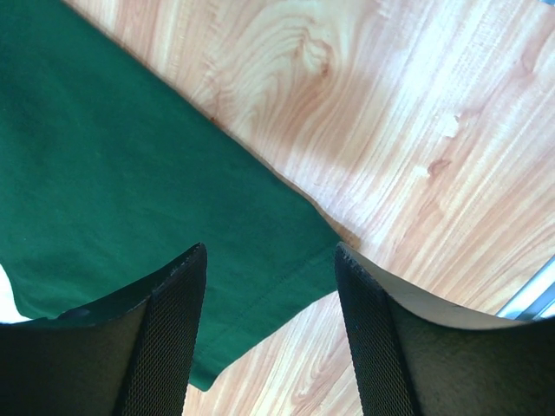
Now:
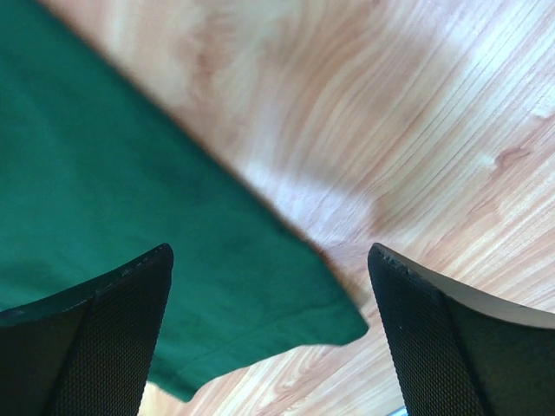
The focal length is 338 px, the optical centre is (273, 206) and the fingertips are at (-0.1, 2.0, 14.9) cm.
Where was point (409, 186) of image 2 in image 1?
[370, 199]
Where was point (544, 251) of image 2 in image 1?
[482, 237]
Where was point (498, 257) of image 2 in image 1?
[450, 246]
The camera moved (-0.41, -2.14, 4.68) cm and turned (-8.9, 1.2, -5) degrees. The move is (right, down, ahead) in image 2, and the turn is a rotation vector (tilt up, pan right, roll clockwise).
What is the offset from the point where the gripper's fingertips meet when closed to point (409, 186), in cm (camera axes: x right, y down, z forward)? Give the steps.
Same point in image 1: (370, 199)
Lens distortion: small
Corrected for the turn = (370, 199) rotated by (8.9, -1.2, 5) degrees = (366, 154)
Shift in x = 366 - 409 = -43 px
Pixels from centre = 366 - 273 = 93 px
Depth = (focal length * move right - pixels from centre * move ahead) / shift = (338 * (-0.41) - 93 * 4.68) / (-43) = (-138.58 - 435.24) / (-43) = -573.82 / (-43) = 13.3 cm
Right of the camera = (x - centre x) * depth / focal length = (409 - 273) * 13.3 / 338 = 5.4 cm
Down from the camera = (y - centre y) * depth / focal length = (186 - 206) * 13.3 / 338 = -0.8 cm
From the fingertips = (right, down, depth) - fingertips = (5.4, -0.8, 13.3) - (-0.1, 2.0, 14.9) = (5.5, -2.8, -1.6) cm
Between the fingers? no
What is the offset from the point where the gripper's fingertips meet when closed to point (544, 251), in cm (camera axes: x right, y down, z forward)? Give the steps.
Same point in image 1: (482, 237)
Lens distortion: small
Corrected for the turn = (482, 237) rotated by (8.9, -1.2, 5) degrees = (470, 202)
Shift in x = 470 - 544 = -74 px
Pixels from centre = 470 - 273 = 197 px
Depth = (focal length * move right - pixels from centre * move ahead) / shift = (338 * (-0.41) - 197 * 4.68) / (-74) = (-138.58 - 921.96) / (-74) = -1060.54 / (-74) = 14.3 cm
Right of the camera ≈ 11.7 cm
Down from the camera ≈ 2.0 cm
From the fingertips = (right, down, depth) - fingertips = (11.7, 2.0, 14.3) - (-0.1, 2.0, 14.9) = (11.8, 0.0, -0.6) cm
Between the fingers? no
